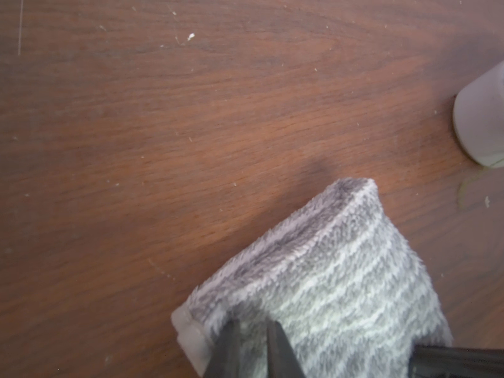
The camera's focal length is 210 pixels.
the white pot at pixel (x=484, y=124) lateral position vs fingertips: Right 20 centimeters.
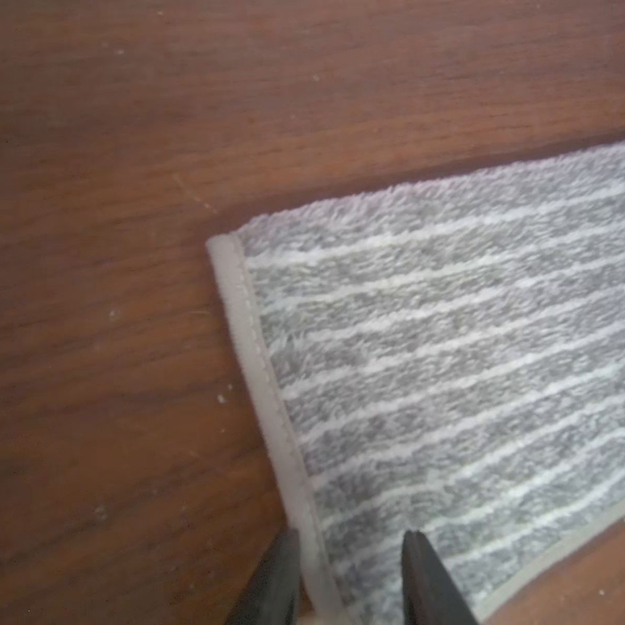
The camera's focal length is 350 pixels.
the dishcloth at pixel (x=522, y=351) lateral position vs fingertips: Right 6 centimeters.
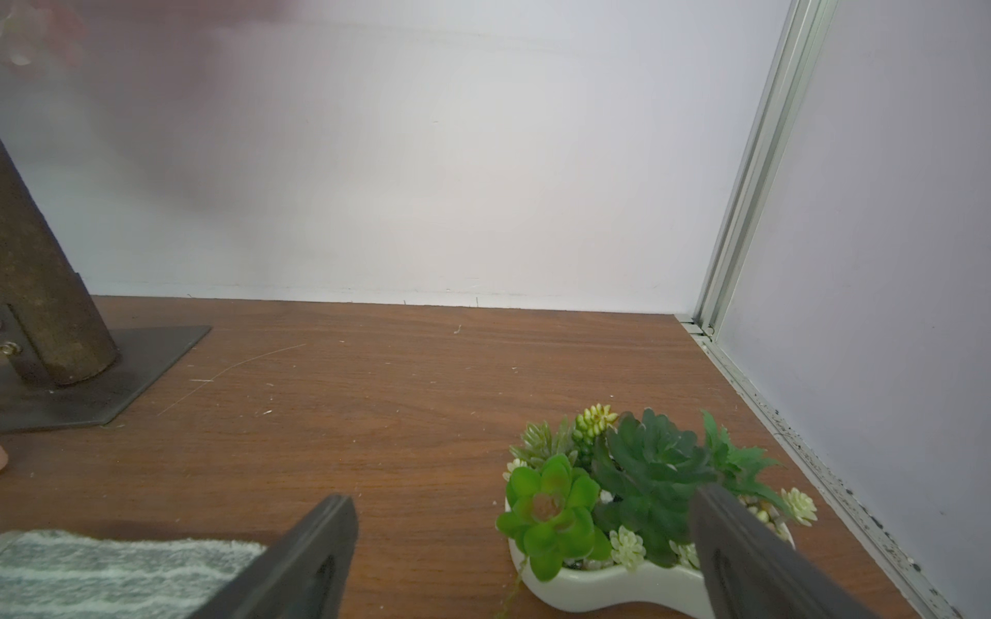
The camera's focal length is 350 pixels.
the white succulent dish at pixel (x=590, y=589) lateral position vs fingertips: Right 4 centimeters.
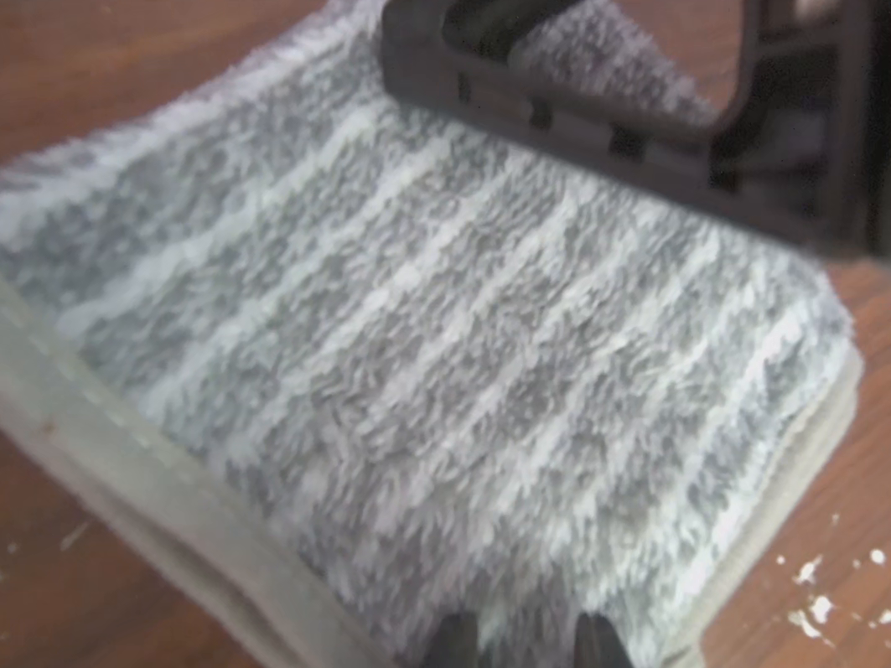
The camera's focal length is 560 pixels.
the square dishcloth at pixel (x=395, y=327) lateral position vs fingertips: Left 2 centimeters.
